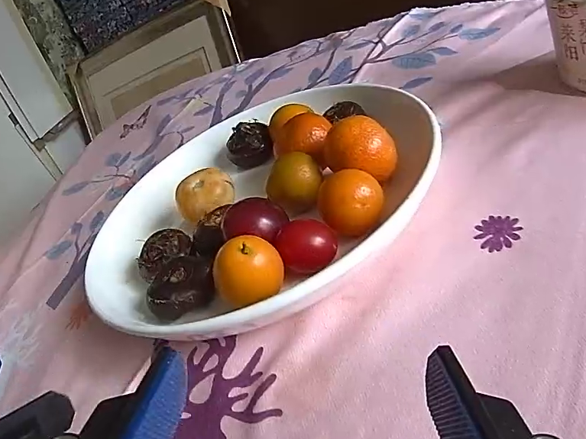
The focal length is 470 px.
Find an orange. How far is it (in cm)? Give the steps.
Position in the image: (349, 195)
Endpoints: (350, 169), (350, 237)
Apparent size = 237 - 169 = 68 px
Real size: about 3.6 cm
Depth = focal length * real size / apparent size = 470 * 3.6 / 68 = 24.9 cm
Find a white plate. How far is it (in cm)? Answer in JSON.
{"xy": [115, 288], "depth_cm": 30.0}
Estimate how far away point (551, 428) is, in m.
0.146
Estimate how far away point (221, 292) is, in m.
0.234
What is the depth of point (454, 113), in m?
0.333
